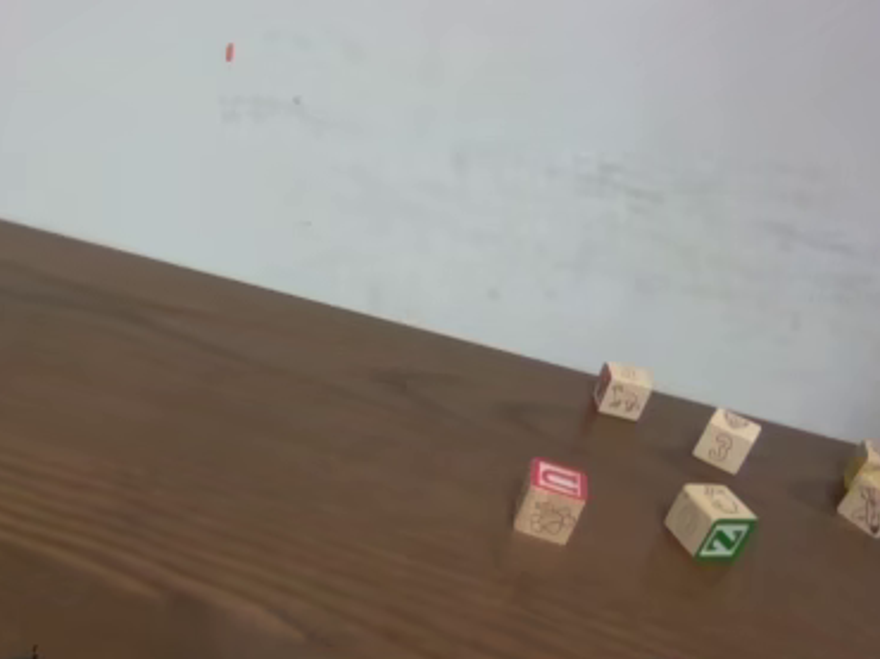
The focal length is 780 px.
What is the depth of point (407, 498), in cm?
42.6
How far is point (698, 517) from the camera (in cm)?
42.4
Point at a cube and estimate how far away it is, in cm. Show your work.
Position in the image: (707, 522)
Edge pixels: (680, 491), (741, 552)
Apparent size = √((741 - 680)² + (552 - 491)²) = 86 px
True size ≈ 4.8 cm
Depth = focal length · true size / apparent size = 780 · 4.8 / 86 = 43.5 cm
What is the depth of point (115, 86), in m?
0.570
